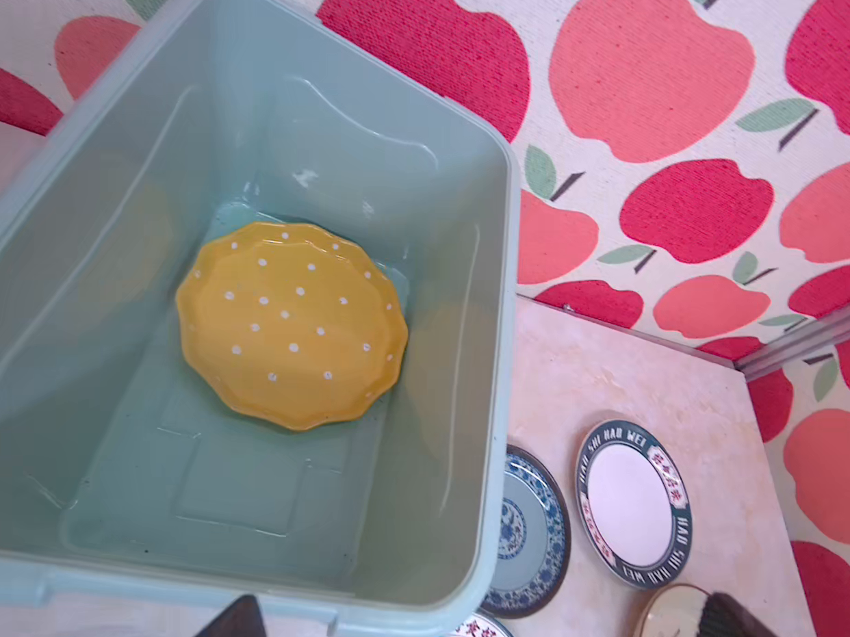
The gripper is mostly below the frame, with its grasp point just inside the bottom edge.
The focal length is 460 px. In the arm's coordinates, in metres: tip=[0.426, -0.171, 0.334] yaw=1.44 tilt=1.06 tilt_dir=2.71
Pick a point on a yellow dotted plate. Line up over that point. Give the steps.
Yellow dotted plate: pixel (291, 324)
Spot straight below the gripper: (332, 629)
Offset right in the image ≈ -0.035 m
Offset up in the image ≈ 0.229 m
Image right, in the arm's axes = (cos(yaw), sin(yaw)) = (cos(1.44), sin(1.44)) = (0.130, 0.991)
Image up, in the arm's axes = (-sin(yaw), cos(yaw)) = (-0.991, 0.130)
Move = offset right · image right + offset up · image up = -0.035 · (0.130, 0.991) + 0.229 · (-0.991, 0.130) = (-0.231, -0.005) m
Target = tip + move = (0.426, -0.171) + (-0.231, -0.005) = (0.195, -0.176) m
Distance to move = √((-0.231)² + (-0.005)²) = 0.231 m
Lined up to begin with (within 0.02 m)? 0.231 ≥ 0.02, so no
